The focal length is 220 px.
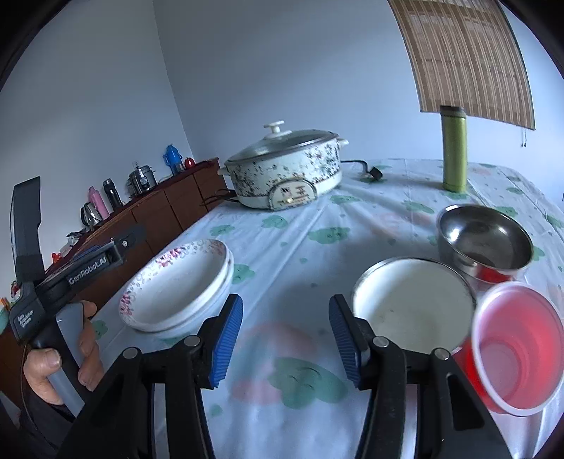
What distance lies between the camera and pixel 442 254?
179mm

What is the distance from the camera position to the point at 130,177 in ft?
5.32

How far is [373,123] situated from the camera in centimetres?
143.8

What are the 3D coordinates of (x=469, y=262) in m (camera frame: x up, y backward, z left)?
(-0.017, -0.142, -0.167)

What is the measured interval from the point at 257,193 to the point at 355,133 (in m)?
1.51

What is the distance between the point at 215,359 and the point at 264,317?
16.1 cm

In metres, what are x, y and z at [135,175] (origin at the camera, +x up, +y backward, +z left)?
(0.638, -1.612, 1.394)

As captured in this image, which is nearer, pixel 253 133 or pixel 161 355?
pixel 161 355

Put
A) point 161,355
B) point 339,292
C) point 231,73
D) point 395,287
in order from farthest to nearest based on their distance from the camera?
point 231,73 → point 339,292 → point 395,287 → point 161,355

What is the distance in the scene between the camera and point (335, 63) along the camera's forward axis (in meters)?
1.24

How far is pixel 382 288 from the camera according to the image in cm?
18.9

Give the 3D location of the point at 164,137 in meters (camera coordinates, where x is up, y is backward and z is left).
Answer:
(1.259, -2.082, 1.431)

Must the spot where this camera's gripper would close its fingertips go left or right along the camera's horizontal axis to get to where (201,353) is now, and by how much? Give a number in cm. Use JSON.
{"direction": "left", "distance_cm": 3.3}

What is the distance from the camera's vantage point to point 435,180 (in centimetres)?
41.4

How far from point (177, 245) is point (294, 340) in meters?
0.36

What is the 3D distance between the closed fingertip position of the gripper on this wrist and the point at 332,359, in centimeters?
8.5

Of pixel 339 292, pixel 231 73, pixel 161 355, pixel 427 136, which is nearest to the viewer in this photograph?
pixel 161 355

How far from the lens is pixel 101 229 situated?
50.79 inches

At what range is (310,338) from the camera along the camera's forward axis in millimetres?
191

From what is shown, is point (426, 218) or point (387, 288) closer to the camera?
point (387, 288)

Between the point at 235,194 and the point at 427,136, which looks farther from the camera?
the point at 427,136

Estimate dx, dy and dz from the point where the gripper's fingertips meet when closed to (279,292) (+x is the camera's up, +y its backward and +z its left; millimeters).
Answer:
(-22, -125, 7)

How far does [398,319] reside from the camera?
0.18 m

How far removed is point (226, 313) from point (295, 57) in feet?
6.63

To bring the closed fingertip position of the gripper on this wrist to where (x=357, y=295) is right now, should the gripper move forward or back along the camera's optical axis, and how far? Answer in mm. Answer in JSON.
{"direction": "forward", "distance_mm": 32}

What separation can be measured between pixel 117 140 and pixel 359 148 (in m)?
2.37

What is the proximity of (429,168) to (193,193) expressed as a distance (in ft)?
7.05
